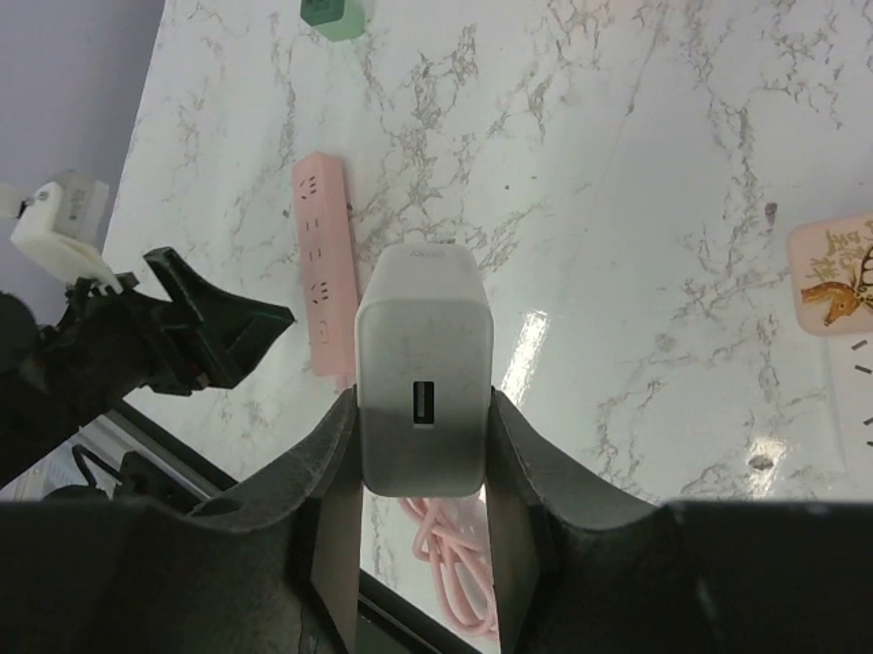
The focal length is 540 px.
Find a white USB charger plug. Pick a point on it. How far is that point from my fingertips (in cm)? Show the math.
Where the fingertips would meet: at (427, 402), depth: about 14.9 cm
White USB charger plug: at (419, 388), depth: about 12.6 cm
Ahead = object depth - fingertip depth = 12.6 - 14.9 = -2.3 cm
Right of the fingertips: about -0.2 cm
Down from the fingertips: about -0.6 cm
Total distance = sqrt(ahead^2 + right^2 + down^2) = sqrt((-2.3)^2 + (-0.2)^2 + (-0.6)^2) = 2.4 cm
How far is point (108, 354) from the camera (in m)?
0.330
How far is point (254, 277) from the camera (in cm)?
55.5
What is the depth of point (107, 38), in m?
0.651
